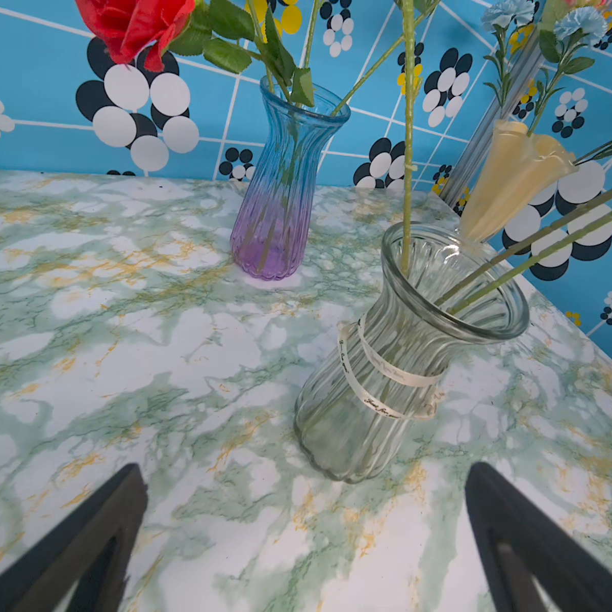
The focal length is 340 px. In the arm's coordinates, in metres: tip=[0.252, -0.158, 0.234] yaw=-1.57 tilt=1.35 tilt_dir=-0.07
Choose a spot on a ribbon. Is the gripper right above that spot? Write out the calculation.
Ribbon: pixel (387, 373)
Going straight down, the gripper lands: below the picture
Error right in the picture ~ 0.089 m
Error up in the picture ~ 0.107 m
Picture right, in the arm's axes = (cos(yaw), sin(yaw)) = (cos(-1.57), sin(-1.57)) = (0.001, -1.000)
Picture up, in the arm's axes = (-sin(yaw), cos(yaw)) = (1.000, 0.001)
Move = error right * picture right + error up * picture up = 0.089 * (0.001, -1.000) + 0.107 * (1.000, 0.001) = (0.107, -0.089) m
Target = tip + move = (0.252, -0.158) + (0.107, -0.089) = (0.359, -0.247) m
Length of the move = sqrt(0.107**2 + (-0.089)**2) = 0.139 m
Lined up (within 0.02 m)? 0.139 >= 0.02, so no
